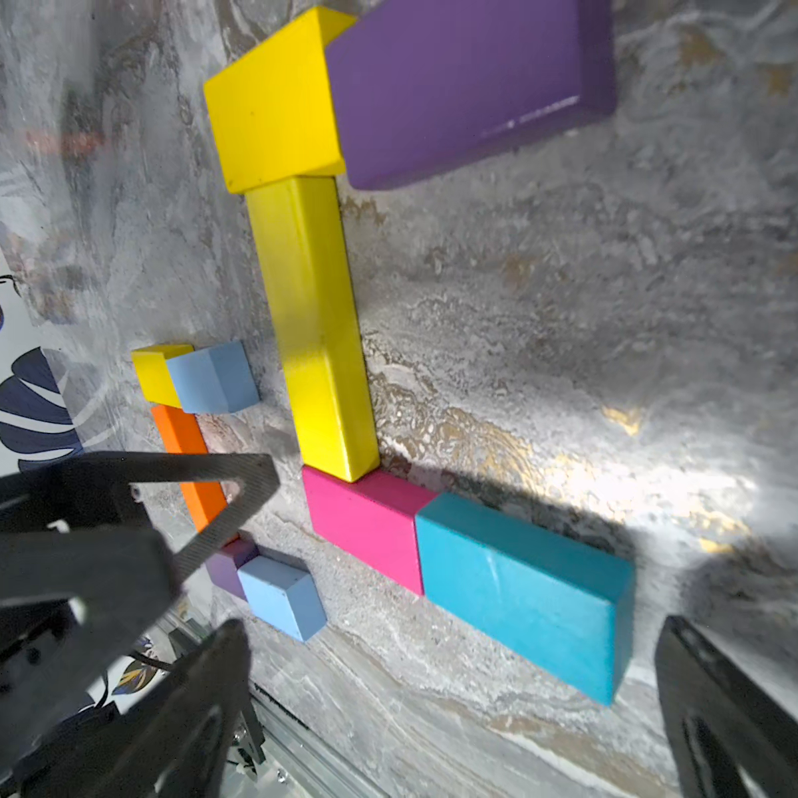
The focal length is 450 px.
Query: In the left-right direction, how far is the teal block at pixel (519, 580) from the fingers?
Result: Right 15 millimeters
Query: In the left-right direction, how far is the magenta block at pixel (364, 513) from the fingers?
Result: Left 32 millimeters
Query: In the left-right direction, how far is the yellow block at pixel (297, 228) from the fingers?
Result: Left 47 millimeters
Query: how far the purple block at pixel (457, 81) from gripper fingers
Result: 106 millimeters
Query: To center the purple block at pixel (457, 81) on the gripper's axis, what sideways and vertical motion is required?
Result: Left 1 millimeter, up 99 millimeters
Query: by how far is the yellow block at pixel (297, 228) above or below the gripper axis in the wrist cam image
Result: Up 69 millimeters
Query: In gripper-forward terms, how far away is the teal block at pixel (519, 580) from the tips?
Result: 18 millimeters
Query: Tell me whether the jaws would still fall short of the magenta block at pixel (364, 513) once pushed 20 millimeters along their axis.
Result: Yes
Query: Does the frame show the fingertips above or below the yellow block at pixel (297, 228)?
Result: Below
